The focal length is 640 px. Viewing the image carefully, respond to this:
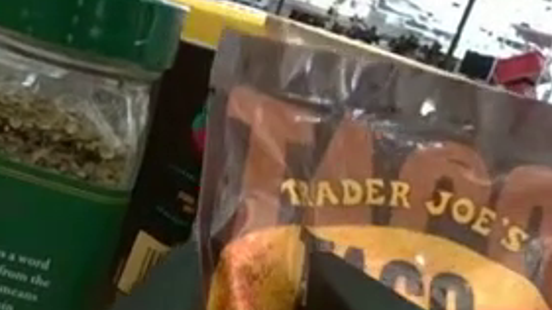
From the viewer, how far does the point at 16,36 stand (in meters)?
0.099

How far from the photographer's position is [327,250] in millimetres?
112

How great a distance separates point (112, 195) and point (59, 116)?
1.7 centimetres

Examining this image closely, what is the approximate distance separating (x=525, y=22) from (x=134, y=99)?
4.641 m

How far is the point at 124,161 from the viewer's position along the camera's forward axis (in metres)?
0.113

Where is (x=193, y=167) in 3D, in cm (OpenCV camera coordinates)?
(-2.4, 0.4, 18.3)

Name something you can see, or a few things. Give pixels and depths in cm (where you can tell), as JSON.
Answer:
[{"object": "orange packet", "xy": [411, 271]}, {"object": "green-lidded jar", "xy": [16, 193], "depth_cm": 10.5}]

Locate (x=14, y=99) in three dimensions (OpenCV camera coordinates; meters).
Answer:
(-0.044, -0.010, 0.103)

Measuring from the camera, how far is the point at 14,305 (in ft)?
0.362

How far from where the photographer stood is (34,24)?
9.8cm

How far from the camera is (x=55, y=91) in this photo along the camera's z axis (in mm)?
105

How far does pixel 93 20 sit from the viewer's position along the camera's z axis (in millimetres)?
101

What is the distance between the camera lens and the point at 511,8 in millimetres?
4416
